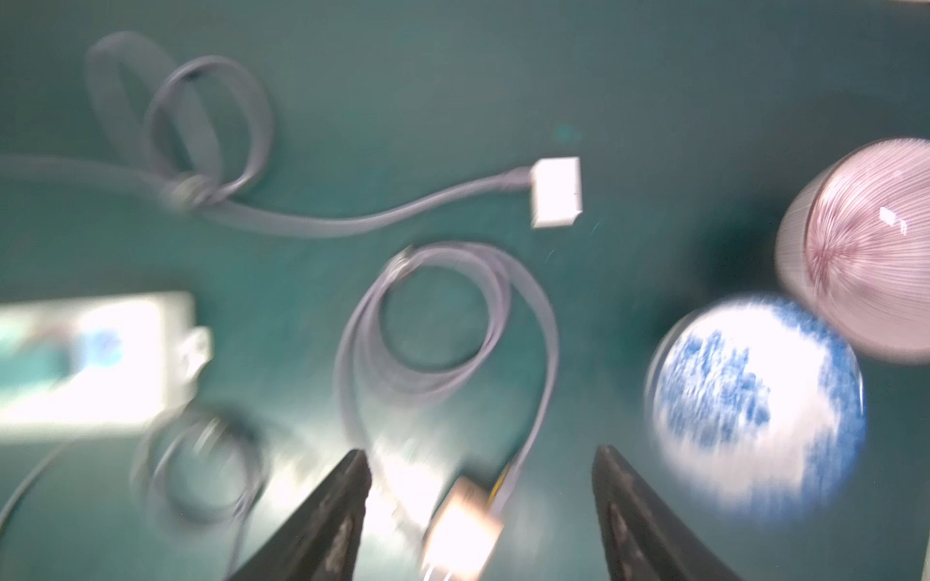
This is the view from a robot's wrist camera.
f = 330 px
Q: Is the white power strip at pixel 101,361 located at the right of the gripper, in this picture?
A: No
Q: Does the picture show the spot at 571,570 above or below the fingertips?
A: Below
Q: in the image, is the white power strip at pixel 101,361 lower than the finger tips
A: No
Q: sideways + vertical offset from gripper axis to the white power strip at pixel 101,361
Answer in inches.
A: Left 10.7in, down 2.5in
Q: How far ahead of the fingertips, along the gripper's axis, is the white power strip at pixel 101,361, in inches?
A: 4.8in
